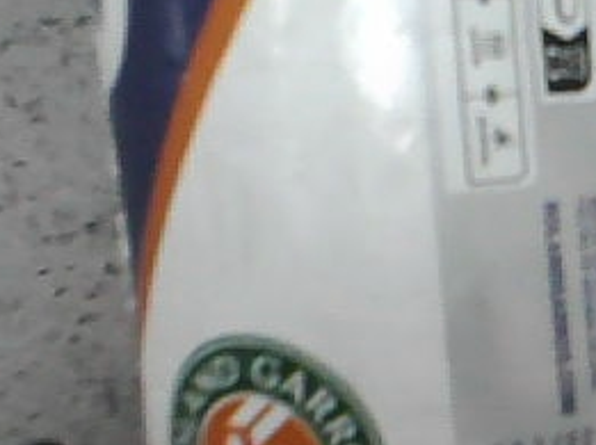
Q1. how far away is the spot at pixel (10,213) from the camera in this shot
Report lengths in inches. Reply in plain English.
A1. The image puts the spot at pixel (10,213) at a depth of 6.9 in.

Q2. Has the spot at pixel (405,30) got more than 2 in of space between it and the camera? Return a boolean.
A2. True

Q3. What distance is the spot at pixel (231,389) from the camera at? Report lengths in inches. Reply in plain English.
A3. From the viewpoint of this photo, the spot at pixel (231,389) is 3.8 in away.

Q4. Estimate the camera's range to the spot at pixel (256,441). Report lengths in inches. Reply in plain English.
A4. The depth at the spot at pixel (256,441) is 3.7 in.

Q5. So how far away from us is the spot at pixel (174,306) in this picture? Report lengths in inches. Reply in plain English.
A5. From where the picture was taken, the spot at pixel (174,306) is about 3.9 in away.

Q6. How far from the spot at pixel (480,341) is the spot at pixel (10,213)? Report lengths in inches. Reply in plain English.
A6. The distance of the spot at pixel (10,213) from the spot at pixel (480,341) is about 4.0 in.

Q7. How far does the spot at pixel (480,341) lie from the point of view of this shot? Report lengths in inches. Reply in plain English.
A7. The spot at pixel (480,341) has a depth from the camera of 3.5 in.

